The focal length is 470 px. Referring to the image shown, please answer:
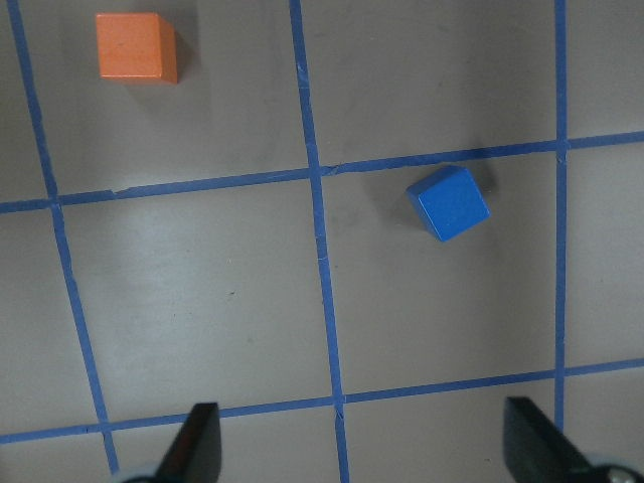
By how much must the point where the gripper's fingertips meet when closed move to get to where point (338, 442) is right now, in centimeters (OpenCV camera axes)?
(0.4, 15.8, 34.3)

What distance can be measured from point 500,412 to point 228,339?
30.0 centimetres

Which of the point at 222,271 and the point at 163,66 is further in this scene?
the point at 222,271

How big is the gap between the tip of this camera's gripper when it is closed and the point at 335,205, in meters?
0.303

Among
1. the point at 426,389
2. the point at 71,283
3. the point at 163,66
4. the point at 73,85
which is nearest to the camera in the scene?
the point at 163,66

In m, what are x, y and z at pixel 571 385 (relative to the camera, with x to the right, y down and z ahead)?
(0.264, 0.155, 0.500)

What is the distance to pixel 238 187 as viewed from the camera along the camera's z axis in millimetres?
441

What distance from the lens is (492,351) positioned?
0.488 metres

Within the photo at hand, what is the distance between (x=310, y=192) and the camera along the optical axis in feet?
1.460

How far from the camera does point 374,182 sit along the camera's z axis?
446mm

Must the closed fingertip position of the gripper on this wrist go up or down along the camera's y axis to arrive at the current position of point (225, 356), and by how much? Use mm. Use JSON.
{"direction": "down", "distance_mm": 60}

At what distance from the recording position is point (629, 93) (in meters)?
0.438

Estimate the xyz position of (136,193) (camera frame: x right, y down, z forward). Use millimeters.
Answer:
(-176, -45, 438)

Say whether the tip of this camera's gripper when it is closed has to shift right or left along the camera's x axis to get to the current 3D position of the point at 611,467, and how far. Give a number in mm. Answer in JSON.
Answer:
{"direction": "right", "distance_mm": 52}

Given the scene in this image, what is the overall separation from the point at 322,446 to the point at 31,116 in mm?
432

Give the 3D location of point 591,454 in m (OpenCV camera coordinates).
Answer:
(0.298, 0.237, 0.519)

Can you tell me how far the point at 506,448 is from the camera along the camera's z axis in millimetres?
144

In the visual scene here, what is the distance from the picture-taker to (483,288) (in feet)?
1.552

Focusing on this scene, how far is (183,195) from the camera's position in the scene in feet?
1.446

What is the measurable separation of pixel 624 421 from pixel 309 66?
19.77 inches

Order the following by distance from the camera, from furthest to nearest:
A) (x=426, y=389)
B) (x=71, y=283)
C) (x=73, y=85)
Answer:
1. (x=426, y=389)
2. (x=71, y=283)
3. (x=73, y=85)

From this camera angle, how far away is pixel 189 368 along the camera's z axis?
47.8 cm

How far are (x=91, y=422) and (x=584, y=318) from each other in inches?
20.61

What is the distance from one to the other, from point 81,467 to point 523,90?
58.9cm

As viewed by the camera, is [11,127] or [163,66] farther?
[11,127]

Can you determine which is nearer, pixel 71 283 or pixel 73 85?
pixel 73 85

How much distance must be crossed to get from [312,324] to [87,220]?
0.238 metres
